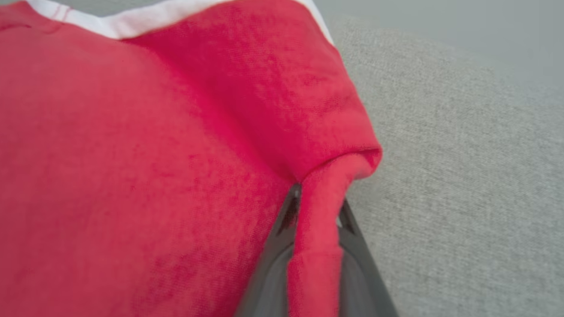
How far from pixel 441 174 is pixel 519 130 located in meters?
0.075

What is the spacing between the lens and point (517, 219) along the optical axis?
12.9cm

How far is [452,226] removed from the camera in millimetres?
123

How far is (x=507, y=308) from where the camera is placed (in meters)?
0.105

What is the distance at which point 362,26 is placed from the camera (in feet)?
0.738

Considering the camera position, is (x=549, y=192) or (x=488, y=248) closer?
(x=488, y=248)

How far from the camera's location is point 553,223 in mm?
130

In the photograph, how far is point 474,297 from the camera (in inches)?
4.19

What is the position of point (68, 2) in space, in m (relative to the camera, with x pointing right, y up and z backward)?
(-0.135, 0.099, -0.194)

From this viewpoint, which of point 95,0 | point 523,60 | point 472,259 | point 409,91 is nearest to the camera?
point 472,259

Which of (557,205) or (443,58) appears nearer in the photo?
(557,205)

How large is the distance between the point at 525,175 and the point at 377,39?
0.131 m

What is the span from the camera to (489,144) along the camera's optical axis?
0.515 feet

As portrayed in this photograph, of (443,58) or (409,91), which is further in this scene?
(443,58)

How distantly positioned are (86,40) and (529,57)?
1.949 ft

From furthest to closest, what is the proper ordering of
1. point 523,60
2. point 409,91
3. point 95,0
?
point 523,60 → point 95,0 → point 409,91

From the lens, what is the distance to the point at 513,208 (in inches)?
5.22

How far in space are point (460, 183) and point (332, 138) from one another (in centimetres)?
8.0

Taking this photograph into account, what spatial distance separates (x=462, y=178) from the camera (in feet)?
0.459

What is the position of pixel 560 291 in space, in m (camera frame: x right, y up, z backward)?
(0.116, -0.056, -0.111)

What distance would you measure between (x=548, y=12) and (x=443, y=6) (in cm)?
14.7

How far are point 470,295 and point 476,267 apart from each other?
1.3 centimetres

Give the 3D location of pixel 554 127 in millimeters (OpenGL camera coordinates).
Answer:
(174, 20, -174)
